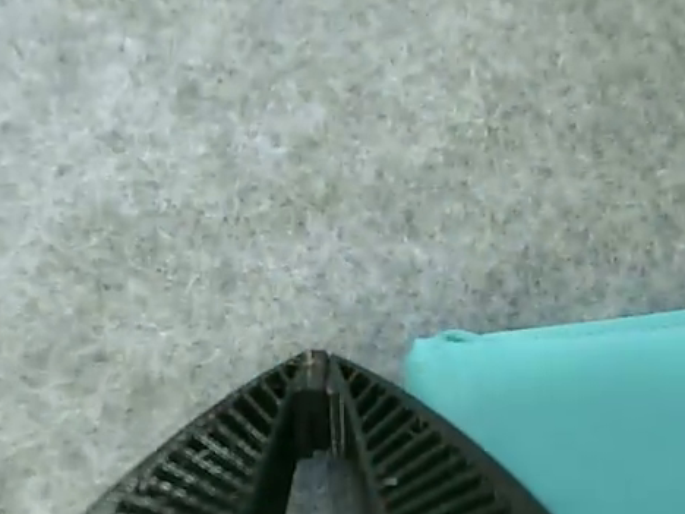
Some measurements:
Question: Depth-wise, the spot at pixel x=444, y=393 or the spot at pixel x=21, y=3: which comes first? Tell me briefly.
Answer: Looks like the spot at pixel x=444, y=393.

Question: What's the range from the camera to the teal shirt at pixel x=631, y=438 (inches)? Tell me briefly.
Answer: Somewhere near 4.3 inches.

Question: How far off is the spot at pixel x=299, y=296 from whoever took this picture (inches)? Tell me briefly.
Answer: Around 5.1 inches.

Question: Please tell me the depth of the spot at pixel x=527, y=27 as seen from the camera. [inches] Tell me briefly.
Answer: Around 5.5 inches.

Question: Please report the distance between the lens and the spot at pixel x=79, y=229. [inches] Answer in a sentence.
Answer: It's 5.1 inches away.

Question: What is the distance between the camera and the spot at pixel x=136, y=229 (inches)? Tell me briefly.
Answer: Maybe 5.1 inches.

